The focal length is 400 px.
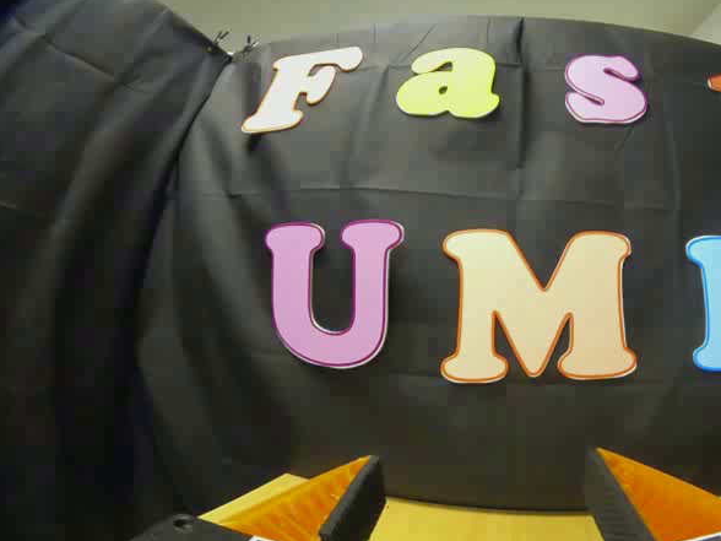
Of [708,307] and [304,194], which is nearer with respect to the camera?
[708,307]

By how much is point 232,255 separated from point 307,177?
0.243 meters

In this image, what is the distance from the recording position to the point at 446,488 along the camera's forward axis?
0.632 meters

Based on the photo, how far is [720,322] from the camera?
0.471m

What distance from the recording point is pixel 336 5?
1752 millimetres

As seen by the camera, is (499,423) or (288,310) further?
(288,310)

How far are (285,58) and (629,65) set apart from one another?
0.811 metres

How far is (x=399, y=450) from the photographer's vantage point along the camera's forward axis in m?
0.666

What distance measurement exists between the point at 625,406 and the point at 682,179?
50.7cm

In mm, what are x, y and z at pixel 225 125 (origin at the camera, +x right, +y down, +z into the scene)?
(-360, -393, 878)

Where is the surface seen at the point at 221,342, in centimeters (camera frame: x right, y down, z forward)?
(-31.4, 16.9, 81.5)

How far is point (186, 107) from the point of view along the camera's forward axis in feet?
2.901

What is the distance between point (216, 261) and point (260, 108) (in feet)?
1.346

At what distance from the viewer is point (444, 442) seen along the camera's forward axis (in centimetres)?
63.6

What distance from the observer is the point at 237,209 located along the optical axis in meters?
0.830

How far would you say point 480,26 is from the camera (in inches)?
27.99

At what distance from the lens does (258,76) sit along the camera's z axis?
0.881 meters

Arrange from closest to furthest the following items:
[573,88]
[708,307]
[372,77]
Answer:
[708,307], [573,88], [372,77]

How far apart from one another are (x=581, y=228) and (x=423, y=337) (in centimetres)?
35.3

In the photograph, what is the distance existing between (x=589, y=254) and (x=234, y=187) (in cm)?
74.3

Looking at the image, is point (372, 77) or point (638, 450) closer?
point (638, 450)

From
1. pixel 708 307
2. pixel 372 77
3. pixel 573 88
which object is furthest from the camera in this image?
pixel 372 77

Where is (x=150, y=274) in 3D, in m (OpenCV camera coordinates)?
(-0.538, 0.003, 0.886)
